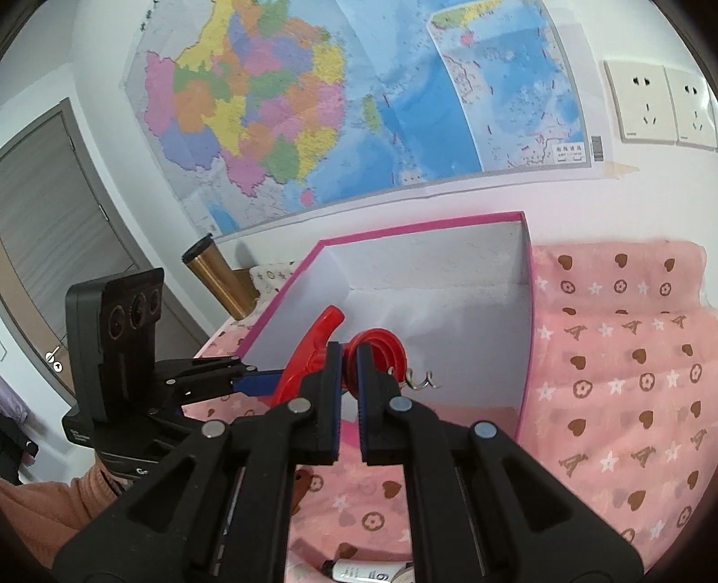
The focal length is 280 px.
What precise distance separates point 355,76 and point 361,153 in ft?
0.341

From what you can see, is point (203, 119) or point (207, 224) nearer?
point (203, 119)

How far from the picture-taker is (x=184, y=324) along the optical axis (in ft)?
4.519

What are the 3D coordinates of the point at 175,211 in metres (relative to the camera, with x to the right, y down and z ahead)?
(-0.567, -0.232, 0.759)

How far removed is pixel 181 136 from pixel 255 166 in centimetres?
26.0

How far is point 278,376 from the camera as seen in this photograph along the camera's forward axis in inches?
7.05

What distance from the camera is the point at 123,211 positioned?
106.7 centimetres

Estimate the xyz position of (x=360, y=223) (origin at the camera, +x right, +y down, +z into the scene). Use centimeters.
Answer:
(1.9, -8.9, 41.6)

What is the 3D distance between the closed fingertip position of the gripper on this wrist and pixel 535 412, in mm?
196

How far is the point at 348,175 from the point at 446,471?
0.371m

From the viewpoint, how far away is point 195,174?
1.834 ft

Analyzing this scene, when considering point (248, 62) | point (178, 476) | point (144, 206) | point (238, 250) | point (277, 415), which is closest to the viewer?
point (178, 476)

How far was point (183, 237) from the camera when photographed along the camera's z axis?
2.861ft

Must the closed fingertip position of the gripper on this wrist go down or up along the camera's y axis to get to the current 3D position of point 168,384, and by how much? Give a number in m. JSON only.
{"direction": "down", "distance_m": 0.033}

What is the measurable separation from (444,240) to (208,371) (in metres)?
0.283

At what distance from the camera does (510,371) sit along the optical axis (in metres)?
0.231

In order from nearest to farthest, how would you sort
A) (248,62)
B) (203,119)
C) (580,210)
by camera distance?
(580,210)
(248,62)
(203,119)

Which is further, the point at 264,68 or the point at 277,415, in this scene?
the point at 264,68

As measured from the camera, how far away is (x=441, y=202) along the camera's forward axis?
325 mm

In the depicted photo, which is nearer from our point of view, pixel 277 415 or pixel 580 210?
pixel 277 415

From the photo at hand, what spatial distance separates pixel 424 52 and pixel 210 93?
381 mm

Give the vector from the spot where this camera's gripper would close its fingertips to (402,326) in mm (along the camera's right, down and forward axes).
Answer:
(70, 23, 224)

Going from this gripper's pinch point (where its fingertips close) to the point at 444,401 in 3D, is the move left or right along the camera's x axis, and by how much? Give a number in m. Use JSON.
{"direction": "right", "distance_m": 0.095}

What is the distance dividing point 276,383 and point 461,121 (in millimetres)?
300

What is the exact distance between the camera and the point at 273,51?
10.56 inches

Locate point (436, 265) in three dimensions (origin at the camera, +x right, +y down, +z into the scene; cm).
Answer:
(11.6, -2.1, 34.9)

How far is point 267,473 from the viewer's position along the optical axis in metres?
0.051
